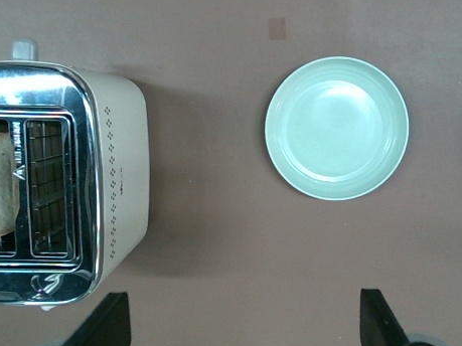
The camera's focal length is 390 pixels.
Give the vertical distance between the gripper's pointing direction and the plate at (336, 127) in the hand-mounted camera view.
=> Shift 6.3 cm up to line up.
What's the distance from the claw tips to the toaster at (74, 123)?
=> Estimated at 29.4 cm.
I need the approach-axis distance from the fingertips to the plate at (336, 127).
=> 39.9 cm.
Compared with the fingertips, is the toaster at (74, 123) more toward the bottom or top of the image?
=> The toaster at (74, 123) is closer to the top edge than the fingertips.
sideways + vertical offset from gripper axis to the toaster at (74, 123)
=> Go 18.2 cm left and 7.1 cm up.
